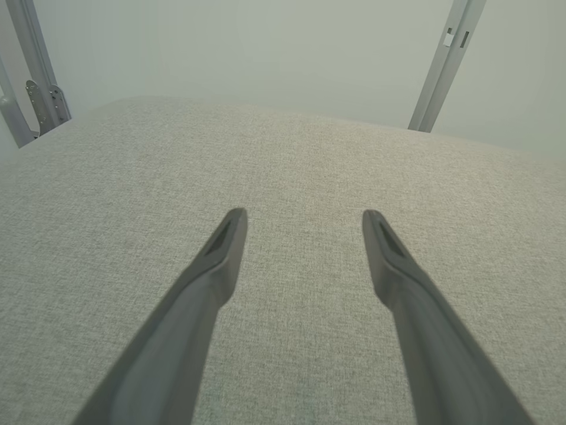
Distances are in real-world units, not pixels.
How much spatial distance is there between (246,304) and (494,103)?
0.850m

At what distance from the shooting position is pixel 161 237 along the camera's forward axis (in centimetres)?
22.4

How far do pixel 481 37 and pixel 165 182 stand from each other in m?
0.771

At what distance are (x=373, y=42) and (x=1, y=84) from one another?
89.8 cm

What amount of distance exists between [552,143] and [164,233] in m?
1.019

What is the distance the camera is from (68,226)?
8.97 inches

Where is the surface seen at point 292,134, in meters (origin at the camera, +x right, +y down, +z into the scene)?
(0.013, -0.104, 0.376)

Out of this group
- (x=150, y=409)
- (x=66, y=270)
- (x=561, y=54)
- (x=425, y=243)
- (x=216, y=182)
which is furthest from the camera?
(x=561, y=54)

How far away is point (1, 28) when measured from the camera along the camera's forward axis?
0.637 metres

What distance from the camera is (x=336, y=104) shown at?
742 millimetres

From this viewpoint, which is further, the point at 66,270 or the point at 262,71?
the point at 262,71

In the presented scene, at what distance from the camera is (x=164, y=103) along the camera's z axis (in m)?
0.442

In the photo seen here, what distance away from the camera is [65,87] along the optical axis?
79.3 cm

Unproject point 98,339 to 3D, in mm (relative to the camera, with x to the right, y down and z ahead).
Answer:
(-107, 74, 170)

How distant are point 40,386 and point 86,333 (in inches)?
1.24

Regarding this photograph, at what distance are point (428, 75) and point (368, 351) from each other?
2.394ft

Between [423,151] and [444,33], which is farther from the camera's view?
[444,33]

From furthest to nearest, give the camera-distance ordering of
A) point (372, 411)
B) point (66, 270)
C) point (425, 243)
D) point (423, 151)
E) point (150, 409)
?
point (423, 151)
point (425, 243)
point (66, 270)
point (372, 411)
point (150, 409)

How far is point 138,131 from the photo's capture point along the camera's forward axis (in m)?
0.355

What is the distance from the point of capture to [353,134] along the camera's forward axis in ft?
1.304

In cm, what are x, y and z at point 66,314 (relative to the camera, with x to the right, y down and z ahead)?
(-13.2, 6.3, 17.8)

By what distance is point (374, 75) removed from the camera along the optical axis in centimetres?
68.8

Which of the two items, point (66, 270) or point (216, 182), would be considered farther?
point (216, 182)
